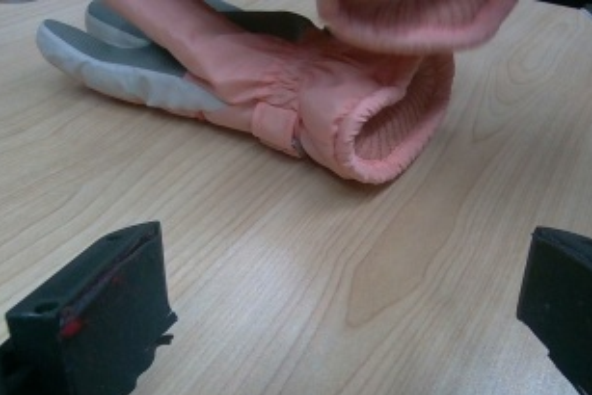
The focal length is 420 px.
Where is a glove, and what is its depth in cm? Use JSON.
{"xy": [336, 103], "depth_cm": 15.9}
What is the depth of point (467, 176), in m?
0.191
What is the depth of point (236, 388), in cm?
12.2
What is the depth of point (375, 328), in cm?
13.6
